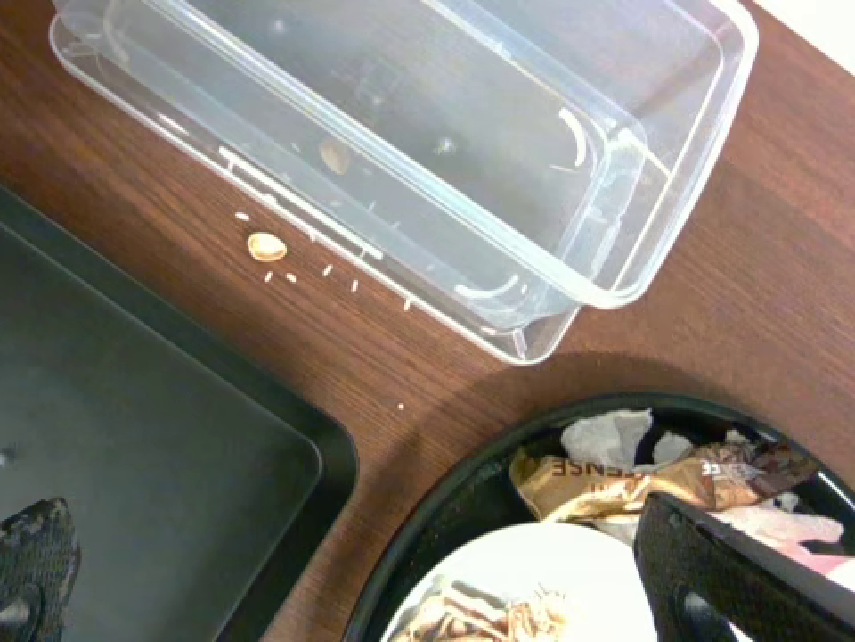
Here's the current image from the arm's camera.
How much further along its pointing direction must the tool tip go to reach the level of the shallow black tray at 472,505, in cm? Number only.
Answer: 16
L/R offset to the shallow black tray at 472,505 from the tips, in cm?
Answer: 6 to the right
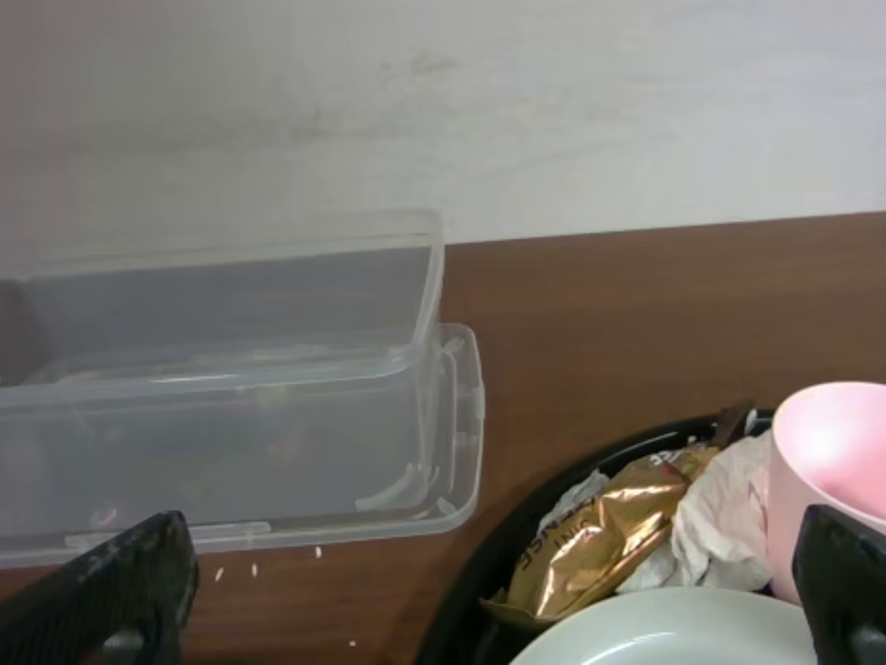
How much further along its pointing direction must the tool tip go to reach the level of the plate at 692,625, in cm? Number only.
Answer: 9
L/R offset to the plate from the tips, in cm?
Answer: 7 to the right
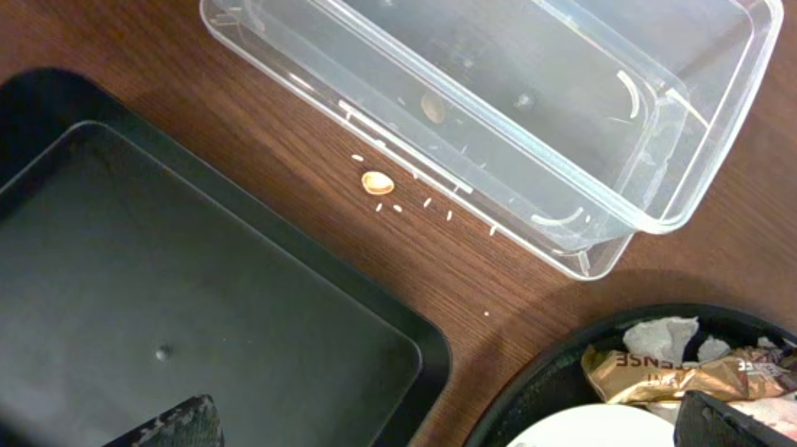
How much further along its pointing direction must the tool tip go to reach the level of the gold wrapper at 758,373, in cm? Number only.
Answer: 15
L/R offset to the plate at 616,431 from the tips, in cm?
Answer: 10 to the right
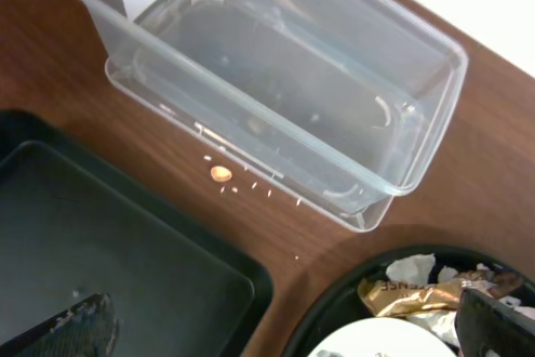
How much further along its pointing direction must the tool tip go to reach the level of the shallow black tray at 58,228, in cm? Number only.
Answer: 18
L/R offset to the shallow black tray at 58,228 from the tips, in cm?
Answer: 20 to the left
